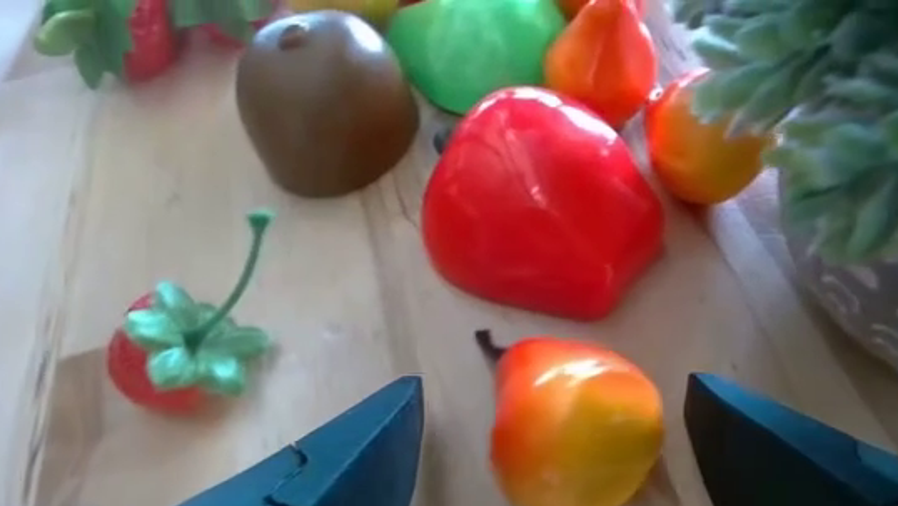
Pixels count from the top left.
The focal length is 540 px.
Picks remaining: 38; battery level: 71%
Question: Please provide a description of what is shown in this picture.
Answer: Several glossy artificial fruits, including a strawberry-like one with a green stem, lie on a light wooden surface beside a leafy plant, with two dark gripper fingers at the lower edge.

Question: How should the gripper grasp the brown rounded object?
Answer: Gently, around its sides.

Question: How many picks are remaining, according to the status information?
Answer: 38 picks

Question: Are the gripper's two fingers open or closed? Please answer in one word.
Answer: Open

